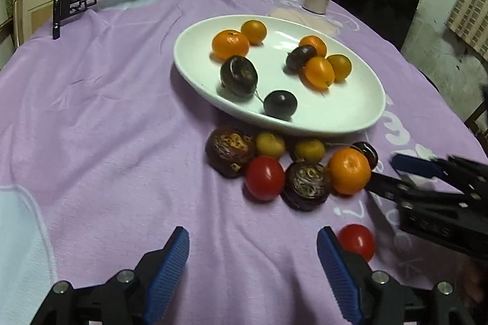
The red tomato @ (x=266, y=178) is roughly 2.8cm across.
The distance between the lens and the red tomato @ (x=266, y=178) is 16.2cm.
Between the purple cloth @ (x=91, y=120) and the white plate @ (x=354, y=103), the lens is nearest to the purple cloth.
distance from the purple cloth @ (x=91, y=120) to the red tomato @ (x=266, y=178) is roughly 17.4cm
